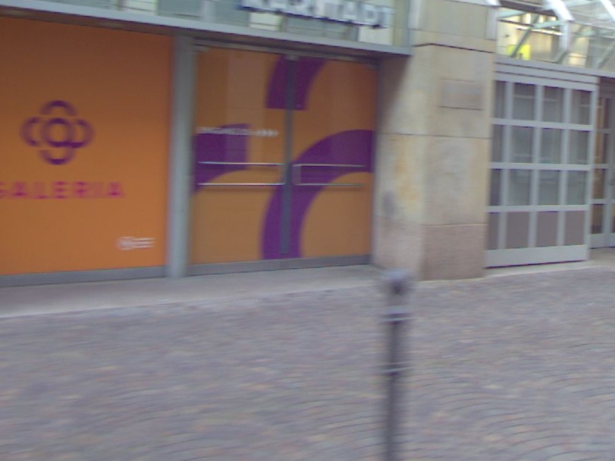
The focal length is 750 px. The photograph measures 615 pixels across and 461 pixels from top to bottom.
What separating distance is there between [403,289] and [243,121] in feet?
7.64

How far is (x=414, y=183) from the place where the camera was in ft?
25.1

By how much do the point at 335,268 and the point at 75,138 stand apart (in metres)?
2.84

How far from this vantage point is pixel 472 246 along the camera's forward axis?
8011 millimetres

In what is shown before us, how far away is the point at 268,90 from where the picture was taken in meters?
7.90

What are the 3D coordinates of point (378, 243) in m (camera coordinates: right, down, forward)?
(0.80, 0.14, 8.32)

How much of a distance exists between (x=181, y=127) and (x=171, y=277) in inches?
54.8

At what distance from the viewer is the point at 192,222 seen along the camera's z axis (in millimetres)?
7783

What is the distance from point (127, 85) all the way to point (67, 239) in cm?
146

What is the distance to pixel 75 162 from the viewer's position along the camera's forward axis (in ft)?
23.6

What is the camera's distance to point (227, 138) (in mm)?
7793

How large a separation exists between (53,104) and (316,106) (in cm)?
260

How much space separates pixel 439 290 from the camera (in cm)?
754

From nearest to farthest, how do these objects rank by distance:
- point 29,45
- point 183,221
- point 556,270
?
point 29,45
point 183,221
point 556,270

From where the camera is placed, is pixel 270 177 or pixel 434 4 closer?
pixel 434 4

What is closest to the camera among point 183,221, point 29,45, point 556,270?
point 29,45

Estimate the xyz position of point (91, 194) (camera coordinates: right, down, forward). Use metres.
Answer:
(-1.94, -0.33, 7.32)

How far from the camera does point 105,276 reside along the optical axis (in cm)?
746

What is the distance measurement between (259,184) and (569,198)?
12.8 feet

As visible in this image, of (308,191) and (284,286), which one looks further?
(308,191)

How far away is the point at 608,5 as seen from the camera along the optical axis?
7.30 m

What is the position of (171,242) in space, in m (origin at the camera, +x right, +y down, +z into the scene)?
(-1.28, 0.10, 7.60)
